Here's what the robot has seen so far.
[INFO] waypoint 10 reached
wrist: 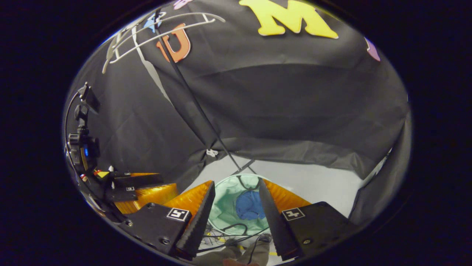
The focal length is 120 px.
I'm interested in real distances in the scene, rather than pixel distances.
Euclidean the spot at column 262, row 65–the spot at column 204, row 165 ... 908 millimeters.
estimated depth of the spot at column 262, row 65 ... 415 millimeters.
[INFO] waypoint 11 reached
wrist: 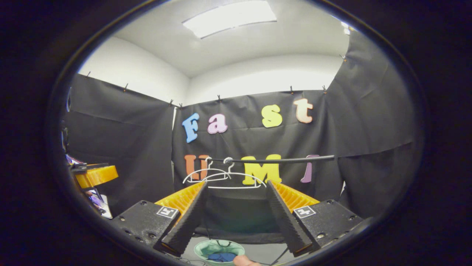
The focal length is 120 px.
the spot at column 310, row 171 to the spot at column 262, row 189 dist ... 469 millimeters.
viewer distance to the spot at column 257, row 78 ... 1663 millimeters.
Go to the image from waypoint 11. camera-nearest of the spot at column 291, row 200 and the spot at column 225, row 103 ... The spot at column 291, row 200.
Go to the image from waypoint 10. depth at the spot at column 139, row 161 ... 766 millimeters.
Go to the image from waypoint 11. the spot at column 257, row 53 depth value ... 1710 millimeters.
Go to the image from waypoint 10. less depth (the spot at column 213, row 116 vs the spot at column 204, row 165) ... The spot at column 213, row 116.
